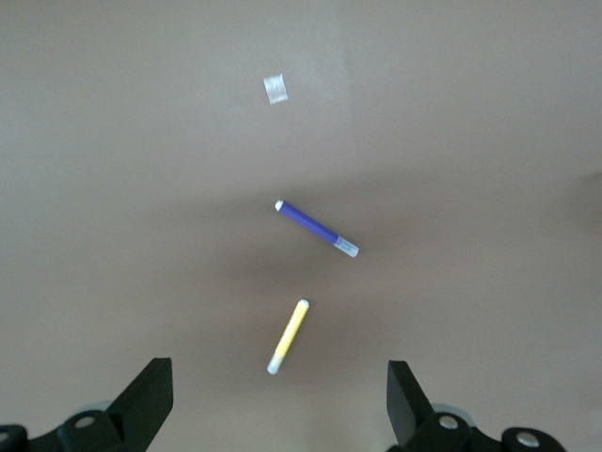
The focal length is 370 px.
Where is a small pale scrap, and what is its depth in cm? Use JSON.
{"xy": [275, 84], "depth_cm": 46.1}
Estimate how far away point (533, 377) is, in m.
0.594
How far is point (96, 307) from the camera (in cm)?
54.0
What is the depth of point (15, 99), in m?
0.458
